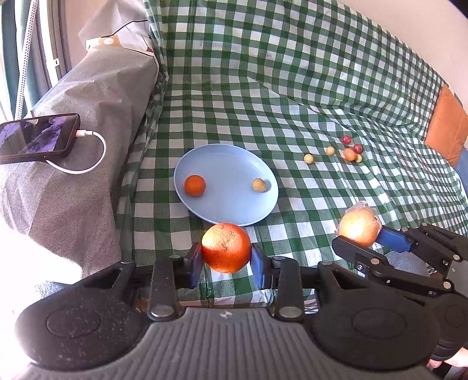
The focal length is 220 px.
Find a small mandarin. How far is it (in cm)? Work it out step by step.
Position in the image: (195, 184)
Opposite edges: (184, 186), (206, 186)
Apparent span = 206 - 184 = 22 px
Physical span ~ 3.9 cm
Distance = focal length * physical span / apparent span = 220 * 3.9 / 22 = 39.0 cm
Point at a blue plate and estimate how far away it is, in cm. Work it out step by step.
Position in the image: (226, 164)
Opposite edges: (173, 180), (278, 189)
Apparent span = sqrt((278 - 173)**2 + (189 - 180)**2) = 105 px
Physical span ~ 19.9 cm
Distance = focal length * physical span / apparent span = 220 * 19.9 / 105 = 41.7 cm
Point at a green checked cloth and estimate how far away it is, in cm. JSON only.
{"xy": [292, 87], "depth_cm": 68.2}
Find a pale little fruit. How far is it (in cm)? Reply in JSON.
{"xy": [259, 184], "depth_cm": 41.4}
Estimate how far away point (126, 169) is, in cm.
37.3
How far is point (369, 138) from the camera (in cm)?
65.3
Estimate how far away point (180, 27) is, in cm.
50.7
